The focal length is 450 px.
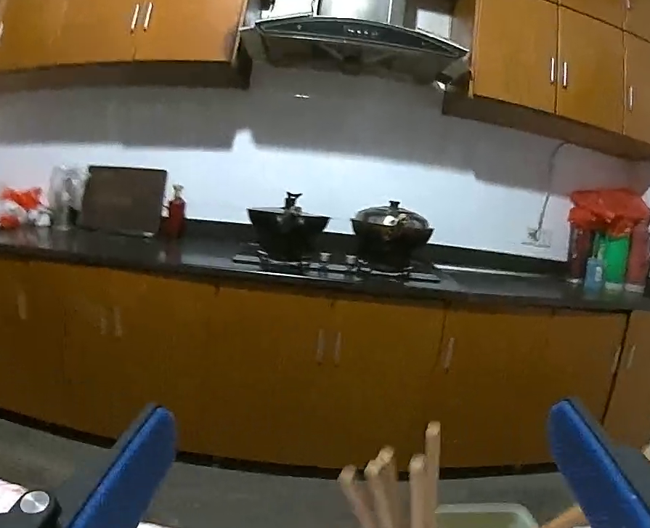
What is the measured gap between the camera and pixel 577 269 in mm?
1911

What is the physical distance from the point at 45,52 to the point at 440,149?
184.4 cm

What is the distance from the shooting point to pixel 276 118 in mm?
1936

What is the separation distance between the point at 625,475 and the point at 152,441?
0.11 meters

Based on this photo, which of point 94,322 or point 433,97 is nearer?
point 94,322

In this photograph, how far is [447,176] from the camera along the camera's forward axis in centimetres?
198.5

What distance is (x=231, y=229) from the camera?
1.98m

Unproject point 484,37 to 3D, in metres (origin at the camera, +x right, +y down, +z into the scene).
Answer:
(0.619, -0.913, 1.546)

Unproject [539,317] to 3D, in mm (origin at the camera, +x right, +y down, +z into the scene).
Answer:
(773, 190, 1480)

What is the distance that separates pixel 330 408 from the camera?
1500 millimetres

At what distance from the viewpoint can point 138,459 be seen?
9.3cm

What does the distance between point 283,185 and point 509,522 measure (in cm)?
178.6

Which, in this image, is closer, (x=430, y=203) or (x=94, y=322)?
(x=94, y=322)

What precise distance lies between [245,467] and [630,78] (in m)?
2.35

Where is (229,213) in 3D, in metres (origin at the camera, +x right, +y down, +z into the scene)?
(-0.430, -0.224, 1.971)

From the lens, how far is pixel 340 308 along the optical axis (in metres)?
1.45

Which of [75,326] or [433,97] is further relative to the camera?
[433,97]

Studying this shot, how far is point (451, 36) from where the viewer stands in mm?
1852

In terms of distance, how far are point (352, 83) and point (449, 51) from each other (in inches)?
21.80

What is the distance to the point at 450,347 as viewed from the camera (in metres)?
1.48

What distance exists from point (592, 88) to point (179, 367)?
6.542ft
